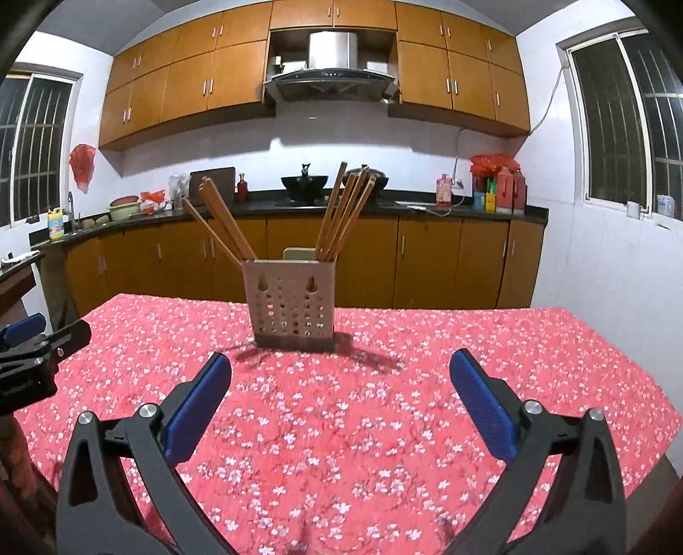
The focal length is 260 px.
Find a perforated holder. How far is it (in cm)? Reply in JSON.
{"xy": [290, 295], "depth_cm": 37.0}
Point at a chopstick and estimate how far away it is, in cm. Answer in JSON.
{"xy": [323, 228], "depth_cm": 33.0}
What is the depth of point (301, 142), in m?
1.851
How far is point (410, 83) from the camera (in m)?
1.390
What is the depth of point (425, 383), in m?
0.325
